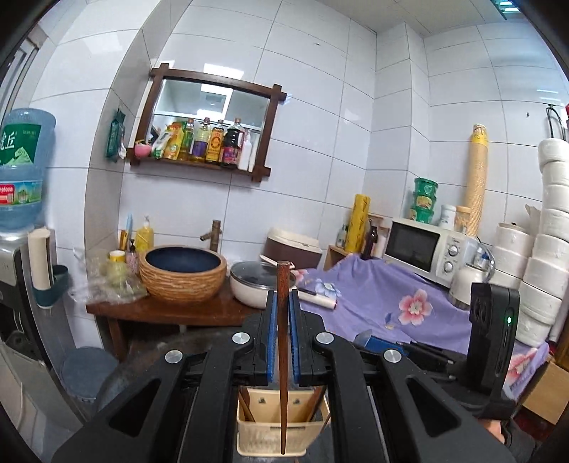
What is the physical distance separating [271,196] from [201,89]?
0.732 meters

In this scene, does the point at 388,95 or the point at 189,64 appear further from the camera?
the point at 388,95

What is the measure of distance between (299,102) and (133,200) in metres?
1.081

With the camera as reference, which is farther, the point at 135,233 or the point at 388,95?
the point at 388,95

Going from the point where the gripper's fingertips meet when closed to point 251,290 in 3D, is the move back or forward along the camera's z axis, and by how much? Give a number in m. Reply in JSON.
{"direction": "forward", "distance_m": 0.678}

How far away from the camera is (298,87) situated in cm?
109.6

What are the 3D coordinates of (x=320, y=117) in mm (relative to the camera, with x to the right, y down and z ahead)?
(229, -760, 1197)

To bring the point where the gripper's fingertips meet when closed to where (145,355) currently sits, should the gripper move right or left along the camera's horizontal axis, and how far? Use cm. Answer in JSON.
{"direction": "left", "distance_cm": 38.0}

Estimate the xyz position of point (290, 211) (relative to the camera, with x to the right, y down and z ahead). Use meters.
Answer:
(0.034, -0.163, 1.271)

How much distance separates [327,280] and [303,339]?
3.107ft

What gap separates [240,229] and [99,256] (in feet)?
2.451

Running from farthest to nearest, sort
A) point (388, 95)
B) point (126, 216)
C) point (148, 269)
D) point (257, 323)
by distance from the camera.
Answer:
point (388, 95) > point (126, 216) > point (148, 269) > point (257, 323)

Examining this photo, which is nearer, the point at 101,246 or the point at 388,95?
the point at 101,246

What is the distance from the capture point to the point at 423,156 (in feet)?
3.707

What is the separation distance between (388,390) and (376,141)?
158.3 cm

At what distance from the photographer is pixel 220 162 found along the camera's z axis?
0.961 m

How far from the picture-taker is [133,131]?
0.812 m

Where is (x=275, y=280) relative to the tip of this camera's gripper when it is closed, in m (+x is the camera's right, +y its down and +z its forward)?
(-0.034, 0.131, 0.741)

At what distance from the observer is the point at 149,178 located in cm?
92.3

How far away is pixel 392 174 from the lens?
1.197 meters

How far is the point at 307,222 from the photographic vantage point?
1333 millimetres

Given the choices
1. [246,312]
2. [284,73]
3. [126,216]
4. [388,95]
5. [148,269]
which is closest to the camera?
[148,269]

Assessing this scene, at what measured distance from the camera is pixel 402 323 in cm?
78.0

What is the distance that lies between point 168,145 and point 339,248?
1.156 metres

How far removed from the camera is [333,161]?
1.304 metres

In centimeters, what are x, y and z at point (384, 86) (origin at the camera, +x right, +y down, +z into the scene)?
(74.7, -114.6, 120.3)

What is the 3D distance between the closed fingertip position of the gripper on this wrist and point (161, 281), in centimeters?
70.3
